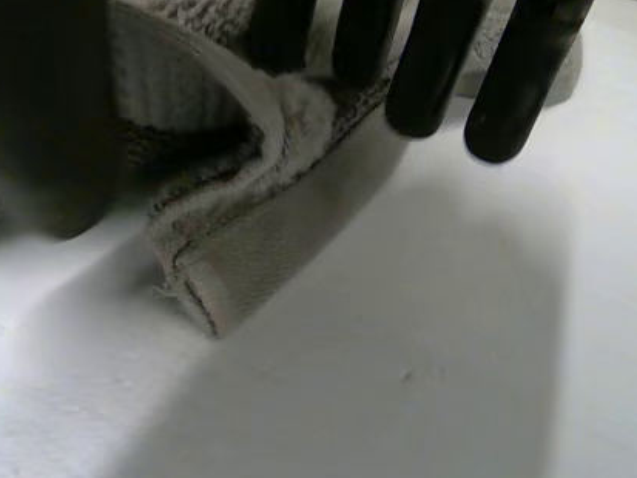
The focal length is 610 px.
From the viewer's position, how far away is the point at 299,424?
114mm

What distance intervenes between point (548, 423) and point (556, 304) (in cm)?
3.6

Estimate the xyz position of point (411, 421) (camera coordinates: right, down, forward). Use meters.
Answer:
(0.017, 0.034, 0.119)

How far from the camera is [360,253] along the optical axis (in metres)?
0.153

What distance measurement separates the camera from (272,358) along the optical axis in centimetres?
12.4

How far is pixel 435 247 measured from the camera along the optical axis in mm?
161

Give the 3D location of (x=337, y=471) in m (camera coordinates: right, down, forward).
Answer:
(0.003, 0.040, 0.109)

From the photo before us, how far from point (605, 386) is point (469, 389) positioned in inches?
1.26

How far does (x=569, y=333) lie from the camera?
0.146 meters

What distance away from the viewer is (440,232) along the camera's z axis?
16.7 centimetres

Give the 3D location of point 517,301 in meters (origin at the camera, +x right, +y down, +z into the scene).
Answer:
(0.048, 0.015, 0.151)

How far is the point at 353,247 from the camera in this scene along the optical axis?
0.506ft

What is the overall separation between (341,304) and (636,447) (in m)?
0.064

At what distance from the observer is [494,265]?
0.160 m

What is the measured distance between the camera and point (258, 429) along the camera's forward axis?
0.367ft

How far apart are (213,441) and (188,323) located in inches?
1.01

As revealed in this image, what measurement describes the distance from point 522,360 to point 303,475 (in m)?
0.057
